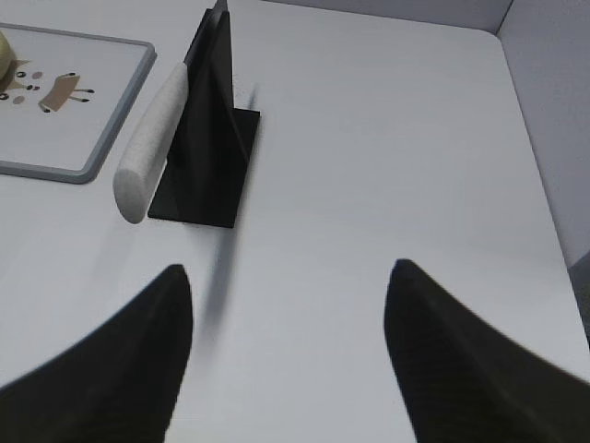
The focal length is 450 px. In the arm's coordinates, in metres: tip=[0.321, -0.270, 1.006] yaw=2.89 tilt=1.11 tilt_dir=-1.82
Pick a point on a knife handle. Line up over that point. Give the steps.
Knife handle: at (152, 142)
Spot straight below the gripper: below the picture
Offset right in the picture ≈ -0.080 m
Offset up in the picture ≈ 0.143 m
Picture right, in the arm's axes = (cos(yaw), sin(yaw)) = (cos(2.89), sin(2.89)) = (-0.969, 0.249)
Picture up, in the arm's axes = (-sin(yaw), cos(yaw)) = (-0.249, -0.969)
Move = offset right × picture right + offset up × picture up = -0.080 × (-0.969, 0.249) + 0.143 × (-0.249, -0.969) = (0.042, -0.158) m
Target = tip + move = (0.321, -0.270) + (0.042, -0.158) = (0.363, -0.428) m
Length of the move = √(0.042² + (-0.158)²) = 0.163 m
Lined up before moving (within 0.02 m)? 0.163 ≥ 0.02, so no
